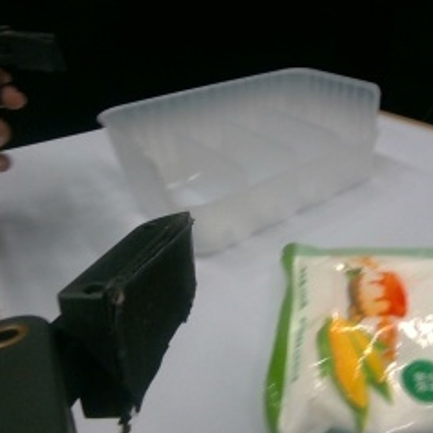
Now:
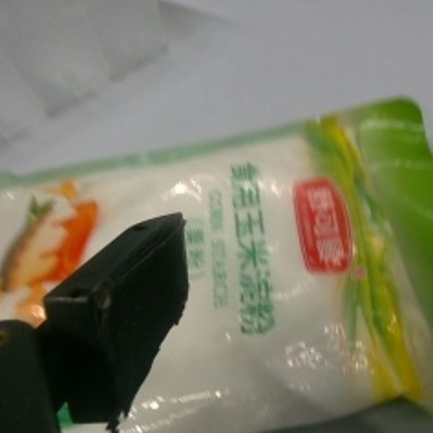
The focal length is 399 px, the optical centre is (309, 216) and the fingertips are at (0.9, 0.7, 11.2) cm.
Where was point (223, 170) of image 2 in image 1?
out of view
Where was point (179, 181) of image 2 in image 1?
out of view
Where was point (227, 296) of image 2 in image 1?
out of view
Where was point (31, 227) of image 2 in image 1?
[355, 281]
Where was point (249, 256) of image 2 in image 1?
out of view
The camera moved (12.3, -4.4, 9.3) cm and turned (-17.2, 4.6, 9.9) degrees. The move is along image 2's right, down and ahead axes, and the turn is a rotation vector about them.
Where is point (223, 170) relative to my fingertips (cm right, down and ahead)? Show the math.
Match in image 1: out of view, so can't triangulate
Depth by eye ≈ 17.0 cm
Right of the camera = (x - centre x) * depth / focal length = (223 - 309) * 17.0 / 399 = -3.7 cm
Down from the camera = (y - centre y) * depth / focal length = (170 - 216) * 17.0 / 399 = -2.0 cm
From the fingertips = (right, down, depth) - fingertips = (-3.7, -2.0, 17.0) - (0.9, 0.7, 11.2) = (-4.6, -2.7, 5.8) cm
If I closed now, would that point be between the fingertips? no
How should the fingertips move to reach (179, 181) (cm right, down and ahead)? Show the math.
Match in image 1: out of view, so can't triangulate
Depth by eye ≈ 16.8 cm
Right of the camera = (x - centre x) * depth / focal length = (179 - 309) * 16.8 / 399 = -5.5 cm
Down from the camera = (y - centre y) * depth / focal length = (181 - 216) * 16.8 / 399 = -1.5 cm
From the fingertips = (right, down, depth) - fingertips = (-5.5, -1.5, 16.8) - (0.9, 0.7, 11.2) = (-6.4, -2.2, 5.6) cm
If I closed now, would that point be between the fingertips? no
